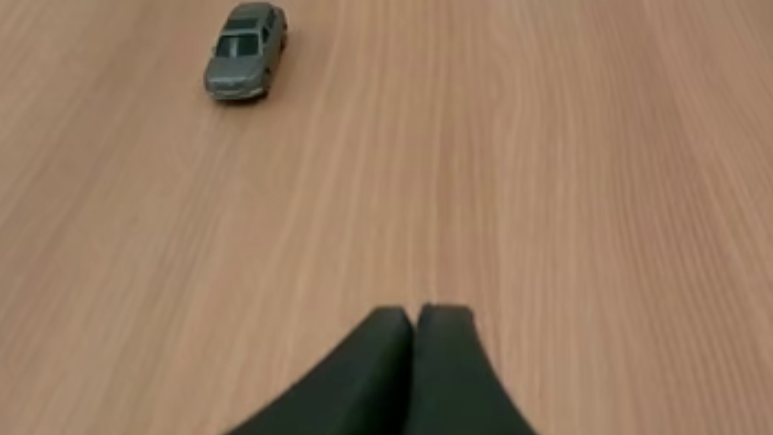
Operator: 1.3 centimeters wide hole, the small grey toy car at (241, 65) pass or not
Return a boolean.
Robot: false
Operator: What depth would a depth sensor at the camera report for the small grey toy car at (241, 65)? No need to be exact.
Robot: 37 centimeters.
